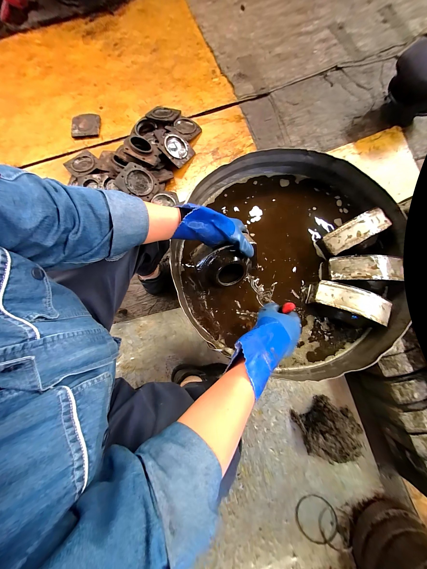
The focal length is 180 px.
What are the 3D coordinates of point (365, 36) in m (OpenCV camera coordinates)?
(0.871, -1.425, 1.049)

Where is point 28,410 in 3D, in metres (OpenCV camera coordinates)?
(-0.157, 0.107, 0.155)

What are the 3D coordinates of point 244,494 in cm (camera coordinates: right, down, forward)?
(10.6, 72.0, 62.7)

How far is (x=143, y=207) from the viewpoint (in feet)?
1.037

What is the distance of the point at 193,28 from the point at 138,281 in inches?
63.94

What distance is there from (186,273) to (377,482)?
95.4 centimetres

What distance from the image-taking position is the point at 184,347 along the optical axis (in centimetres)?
73.6

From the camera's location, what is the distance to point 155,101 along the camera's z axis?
101.8 cm

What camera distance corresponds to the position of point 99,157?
3.129ft

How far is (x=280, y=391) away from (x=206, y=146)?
1177 millimetres

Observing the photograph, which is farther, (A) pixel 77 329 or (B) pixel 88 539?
(A) pixel 77 329

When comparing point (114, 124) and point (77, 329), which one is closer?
point (77, 329)

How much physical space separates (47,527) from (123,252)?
318mm

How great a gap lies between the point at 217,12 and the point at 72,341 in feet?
6.767

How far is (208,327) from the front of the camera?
49.0cm

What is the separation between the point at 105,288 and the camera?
1.303ft

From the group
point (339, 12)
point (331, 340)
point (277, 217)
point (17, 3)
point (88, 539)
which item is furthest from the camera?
point (17, 3)

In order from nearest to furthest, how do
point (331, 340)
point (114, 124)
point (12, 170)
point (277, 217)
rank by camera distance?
point (12, 170) → point (331, 340) → point (277, 217) → point (114, 124)

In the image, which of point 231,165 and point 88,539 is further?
point 231,165

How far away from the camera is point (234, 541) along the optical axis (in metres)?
0.584

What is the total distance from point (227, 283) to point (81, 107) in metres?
1.447

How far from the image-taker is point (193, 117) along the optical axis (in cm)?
96.7

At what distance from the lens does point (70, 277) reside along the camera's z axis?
359 mm
